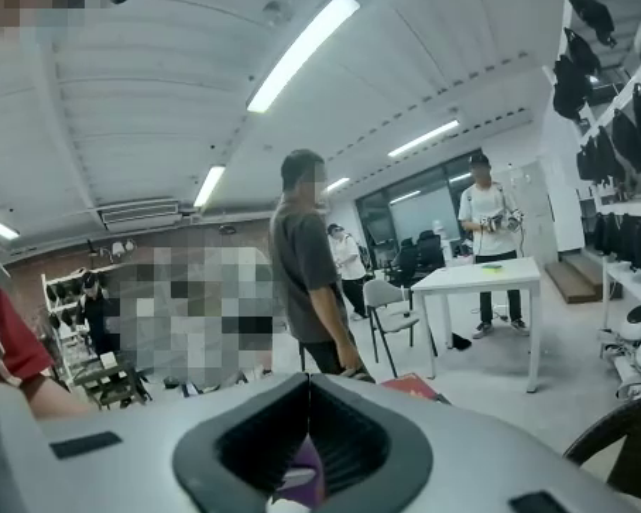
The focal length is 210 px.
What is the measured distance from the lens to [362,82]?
6.707 feet

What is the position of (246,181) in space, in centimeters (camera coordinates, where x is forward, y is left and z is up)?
(380.1, 138.9, 142.8)

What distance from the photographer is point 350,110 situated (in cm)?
256.1

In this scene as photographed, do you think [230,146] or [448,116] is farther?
[448,116]

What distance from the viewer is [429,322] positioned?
2.461 metres

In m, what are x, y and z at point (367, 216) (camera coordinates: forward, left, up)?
(5.034, -1.135, 0.956)

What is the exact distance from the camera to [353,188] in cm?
513.5

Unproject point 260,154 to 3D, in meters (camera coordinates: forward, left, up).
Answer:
(3.091, 0.920, 1.591)

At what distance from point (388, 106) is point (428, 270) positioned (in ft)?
10.204

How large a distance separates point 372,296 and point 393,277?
9.473 feet

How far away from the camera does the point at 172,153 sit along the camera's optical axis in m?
2.268

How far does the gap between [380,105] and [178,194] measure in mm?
3548

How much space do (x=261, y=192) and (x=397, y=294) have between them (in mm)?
3802

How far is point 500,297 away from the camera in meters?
2.376

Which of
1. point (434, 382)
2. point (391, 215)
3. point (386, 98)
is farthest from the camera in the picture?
point (391, 215)

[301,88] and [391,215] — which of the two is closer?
[301,88]

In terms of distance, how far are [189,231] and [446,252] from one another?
538.8 cm

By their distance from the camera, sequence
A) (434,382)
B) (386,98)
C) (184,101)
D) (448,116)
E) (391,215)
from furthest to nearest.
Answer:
(391,215) → (448,116) → (386,98) → (184,101) → (434,382)

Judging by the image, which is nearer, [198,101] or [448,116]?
[198,101]

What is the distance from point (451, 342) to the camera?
1.752m

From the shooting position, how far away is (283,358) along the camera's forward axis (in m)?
2.551

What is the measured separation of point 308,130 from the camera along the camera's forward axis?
2809 mm

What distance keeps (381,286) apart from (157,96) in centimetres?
279.4
